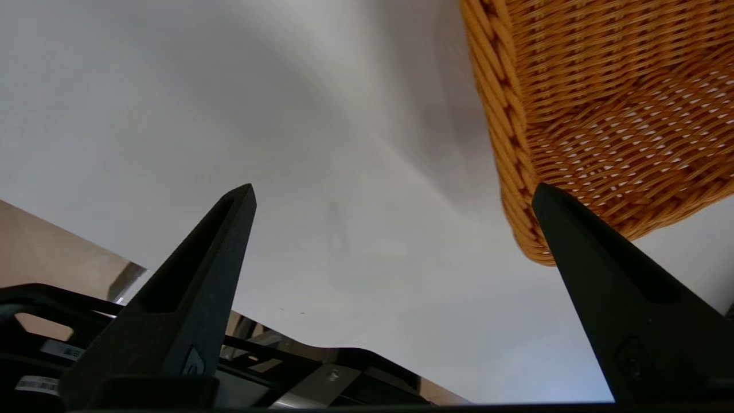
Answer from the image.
the point at x=573, y=385 depth value: 45 cm
depth of the orange basket at pixel x=602, y=115: 23 cm
the point at x=43, y=129 distance from viewpoint: 19 cm
sensor-to-point at x=371, y=190 distance: 25 cm
the point at x=692, y=52 z distance from camera: 23 cm
